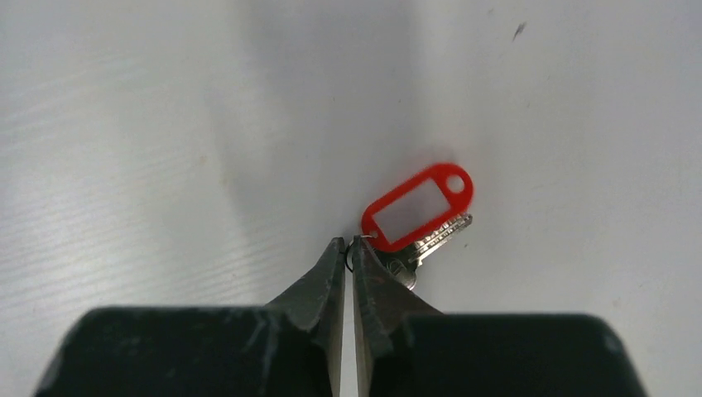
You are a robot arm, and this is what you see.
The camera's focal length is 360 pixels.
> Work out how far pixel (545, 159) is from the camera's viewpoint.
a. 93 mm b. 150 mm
b
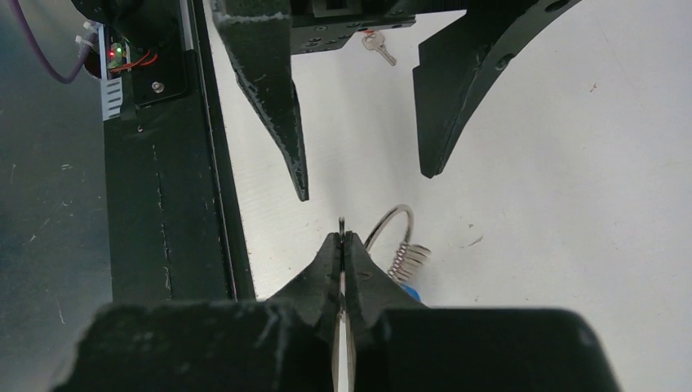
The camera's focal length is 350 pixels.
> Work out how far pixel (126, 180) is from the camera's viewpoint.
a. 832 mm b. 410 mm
b
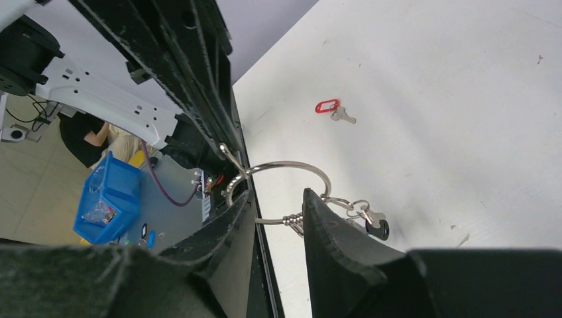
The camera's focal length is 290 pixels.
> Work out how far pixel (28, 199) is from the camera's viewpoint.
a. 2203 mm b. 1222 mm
a
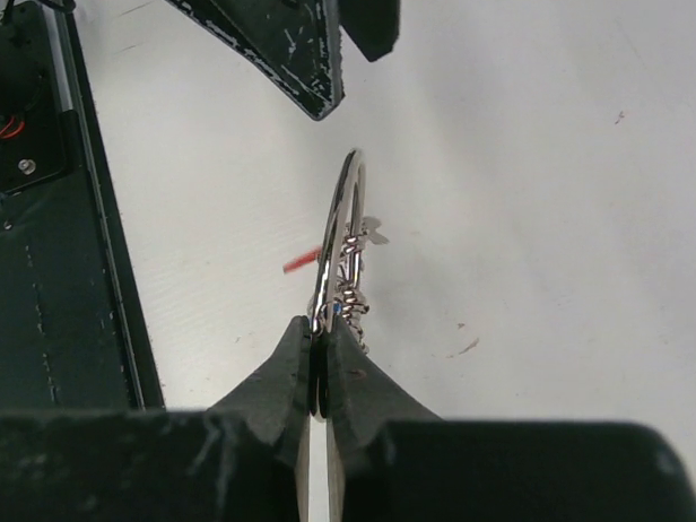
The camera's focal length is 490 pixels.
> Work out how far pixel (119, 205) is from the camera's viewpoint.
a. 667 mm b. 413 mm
b
